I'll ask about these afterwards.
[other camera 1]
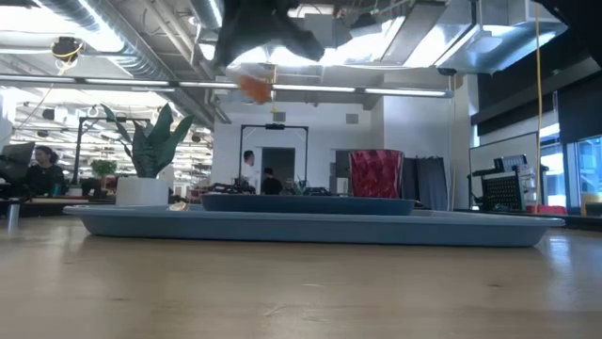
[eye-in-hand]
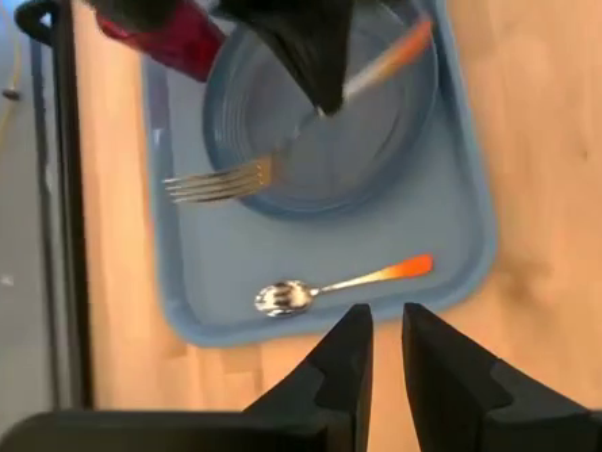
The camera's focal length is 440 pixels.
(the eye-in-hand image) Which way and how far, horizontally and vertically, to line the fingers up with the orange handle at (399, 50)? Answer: Right by 42mm, up by 89mm
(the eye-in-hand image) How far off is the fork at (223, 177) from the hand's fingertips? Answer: About 384mm
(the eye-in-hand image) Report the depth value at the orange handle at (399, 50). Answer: About 403mm
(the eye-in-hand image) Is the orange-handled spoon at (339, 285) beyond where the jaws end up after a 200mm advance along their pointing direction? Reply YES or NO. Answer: YES
